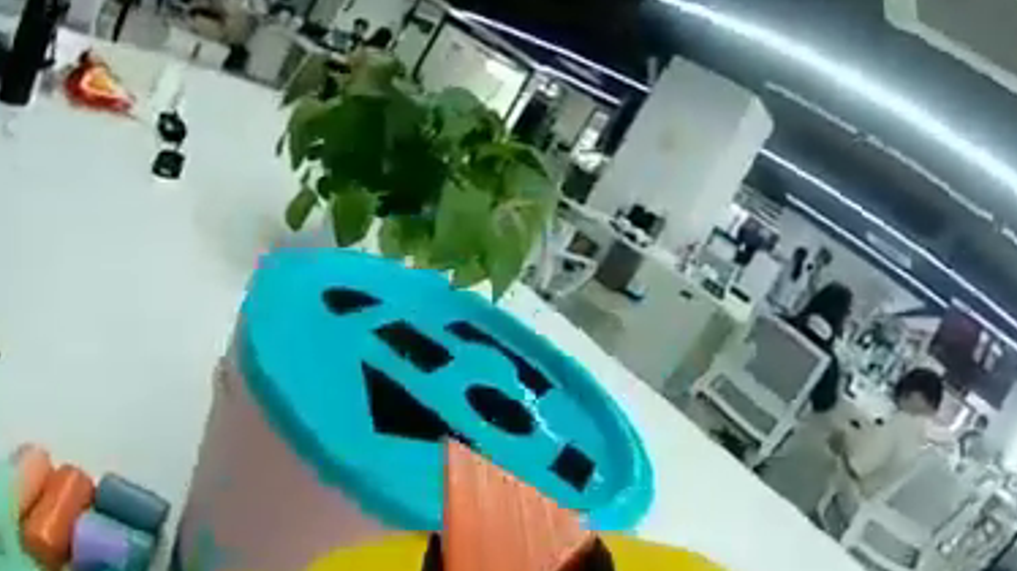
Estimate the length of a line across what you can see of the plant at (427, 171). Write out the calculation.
Actual size: about 33.2 cm
Endpoints: (289, 125), (550, 212)
Apparent size = sqrt((550 - 289)^2 + (212 - 125)^2) = 275 px
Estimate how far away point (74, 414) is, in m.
0.314
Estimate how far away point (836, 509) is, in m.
1.916
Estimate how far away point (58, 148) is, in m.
0.611
